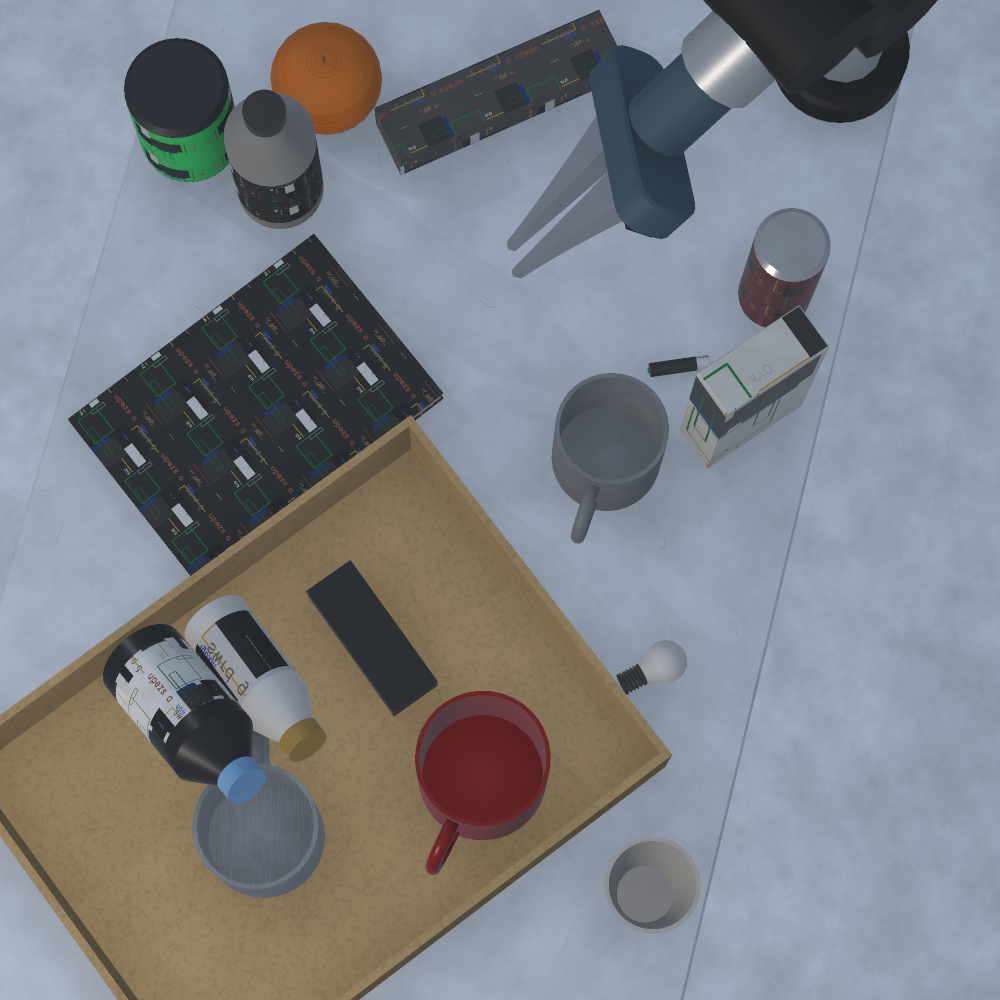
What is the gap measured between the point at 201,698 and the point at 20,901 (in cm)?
23.0

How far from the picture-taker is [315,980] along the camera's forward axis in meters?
2.029

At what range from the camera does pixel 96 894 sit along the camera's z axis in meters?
2.040

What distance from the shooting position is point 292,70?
2094mm

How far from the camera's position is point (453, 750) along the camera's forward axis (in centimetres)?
205.9

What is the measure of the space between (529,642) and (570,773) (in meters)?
0.098

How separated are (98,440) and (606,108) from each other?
0.477 m

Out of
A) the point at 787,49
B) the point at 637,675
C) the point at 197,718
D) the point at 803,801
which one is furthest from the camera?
the point at 803,801

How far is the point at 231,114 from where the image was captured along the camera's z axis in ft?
6.662

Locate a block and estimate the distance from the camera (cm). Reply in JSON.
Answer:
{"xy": [372, 638], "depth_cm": 205.2}

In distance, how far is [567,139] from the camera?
215.8 cm

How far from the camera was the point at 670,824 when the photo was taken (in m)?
2.056

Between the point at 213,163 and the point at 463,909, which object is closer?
the point at 463,909

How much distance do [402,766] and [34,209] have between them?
37.42 inches

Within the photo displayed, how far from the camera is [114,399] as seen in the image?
6.884 feet

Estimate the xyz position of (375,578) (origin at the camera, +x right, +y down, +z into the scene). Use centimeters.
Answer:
(-9.0, 5.6, 208.7)

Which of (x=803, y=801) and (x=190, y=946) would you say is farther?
(x=803, y=801)

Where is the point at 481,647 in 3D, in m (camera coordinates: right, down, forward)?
(-0.013, 0.106, 2.078)
